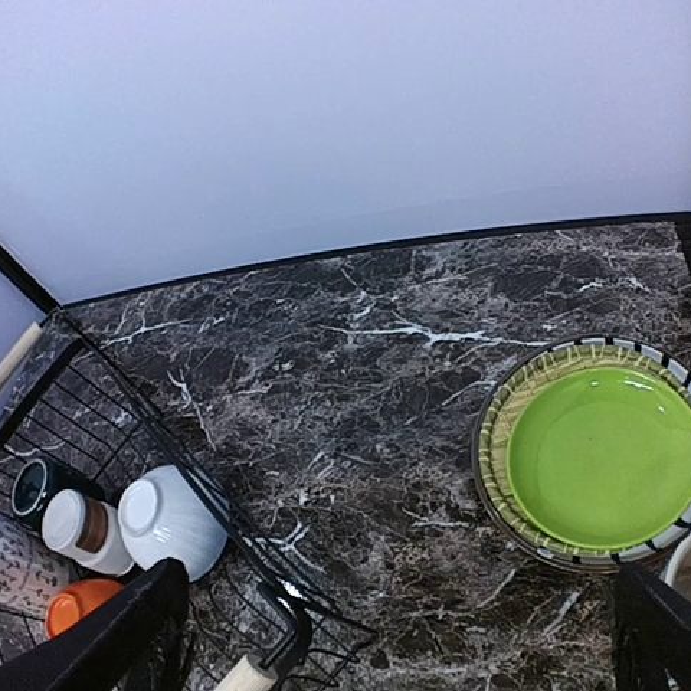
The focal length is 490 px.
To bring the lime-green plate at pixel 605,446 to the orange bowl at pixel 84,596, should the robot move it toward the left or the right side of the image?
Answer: left
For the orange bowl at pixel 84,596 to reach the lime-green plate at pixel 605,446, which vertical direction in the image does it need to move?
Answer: up
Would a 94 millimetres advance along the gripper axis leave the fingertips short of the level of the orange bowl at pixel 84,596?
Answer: yes
